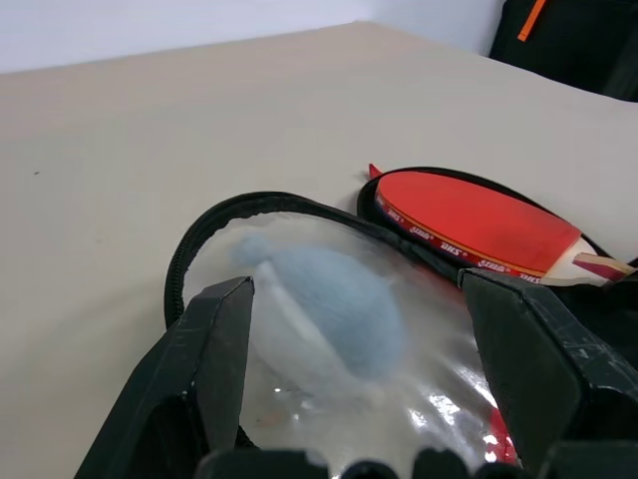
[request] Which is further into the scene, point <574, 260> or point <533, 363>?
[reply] point <574, 260>
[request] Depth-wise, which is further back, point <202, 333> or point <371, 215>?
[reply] point <371, 215>
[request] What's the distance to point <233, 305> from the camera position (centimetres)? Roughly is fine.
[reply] 9 cm
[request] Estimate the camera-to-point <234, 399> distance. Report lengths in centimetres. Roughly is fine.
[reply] 8 cm
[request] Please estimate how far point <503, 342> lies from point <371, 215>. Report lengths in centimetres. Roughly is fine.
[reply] 19 cm
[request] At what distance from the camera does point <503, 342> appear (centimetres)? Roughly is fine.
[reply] 8 cm
